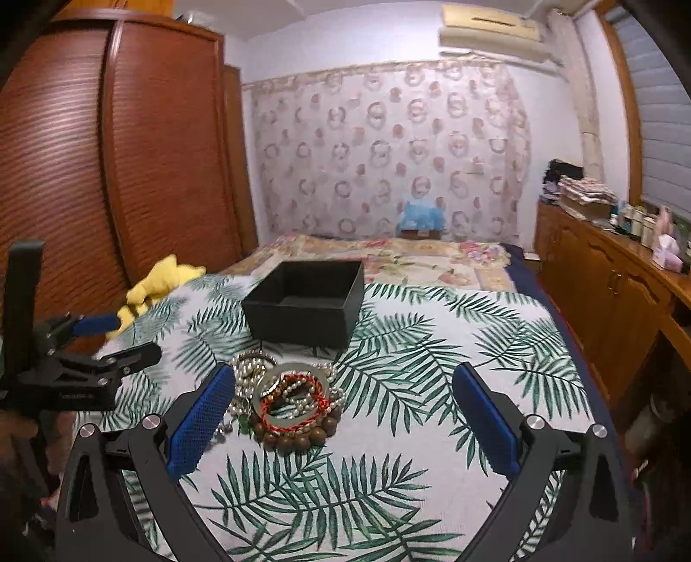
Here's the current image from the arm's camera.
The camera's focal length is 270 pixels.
(1) Under 40 centimetres from the camera, the spot at (313, 346)? Return a boolean.
Solution: True
(2) Under 60 centimetres from the camera, the spot at (294, 277)? Return a boolean.
Solution: True
(3) Under 100 centimetres from the camera, the spot at (258, 124)? Return a boolean.
Solution: False
(4) Under 90 centimetres from the camera, the spot at (276, 119)? Return a boolean.
Solution: False
(5) Under 10 centimetres from the camera, the spot at (293, 390)? Return a boolean.
Solution: False
(6) Under 50 centimetres from the camera, the spot at (306, 412)? Return a boolean.
Solution: True
(7) please estimate depth for the spot at (444, 75)
Solution: About 143.2 centimetres.
